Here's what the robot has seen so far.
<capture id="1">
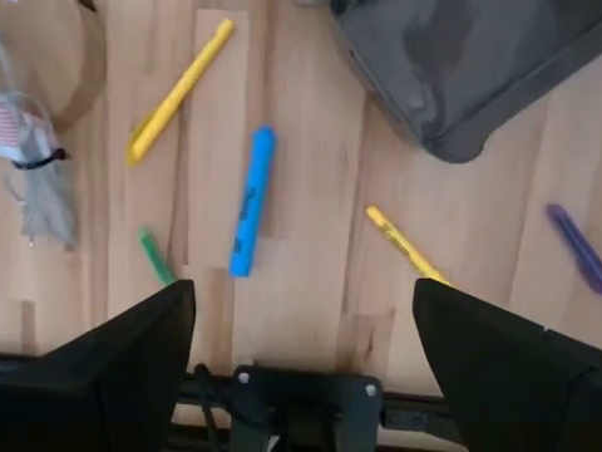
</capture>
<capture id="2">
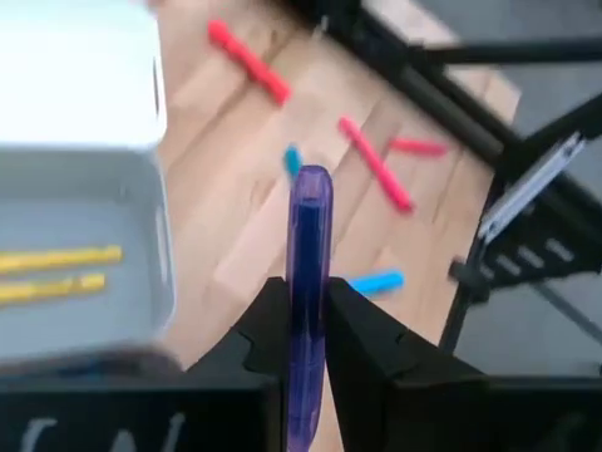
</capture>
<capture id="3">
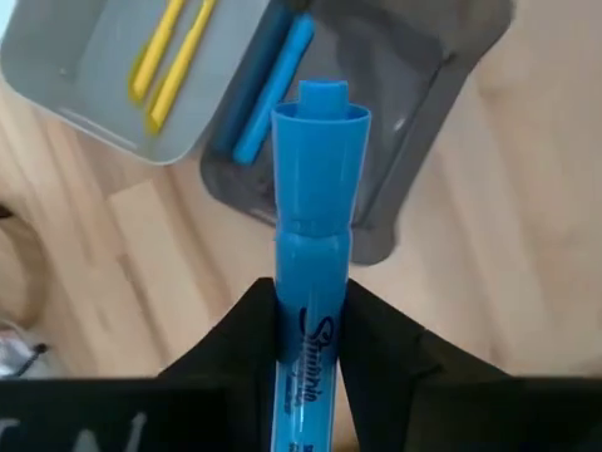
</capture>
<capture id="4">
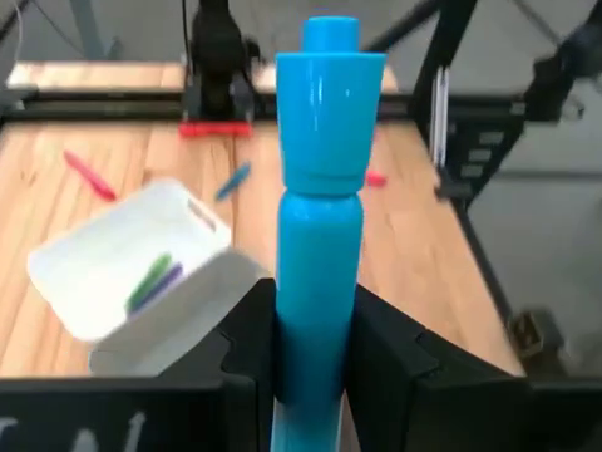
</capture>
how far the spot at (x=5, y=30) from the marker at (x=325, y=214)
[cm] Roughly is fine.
314 cm.
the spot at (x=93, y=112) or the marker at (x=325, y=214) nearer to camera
The marker at (x=325, y=214).
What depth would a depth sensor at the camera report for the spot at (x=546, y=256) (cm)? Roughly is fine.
174 cm.
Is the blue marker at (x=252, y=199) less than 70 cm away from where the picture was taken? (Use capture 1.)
Yes.
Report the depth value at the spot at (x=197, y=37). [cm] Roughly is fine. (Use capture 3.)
32 cm.
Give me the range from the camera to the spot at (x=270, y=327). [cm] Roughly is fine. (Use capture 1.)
36 cm.
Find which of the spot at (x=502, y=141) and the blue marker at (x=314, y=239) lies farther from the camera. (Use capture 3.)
The spot at (x=502, y=141).
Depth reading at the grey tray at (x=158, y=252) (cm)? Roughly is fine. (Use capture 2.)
31 cm.
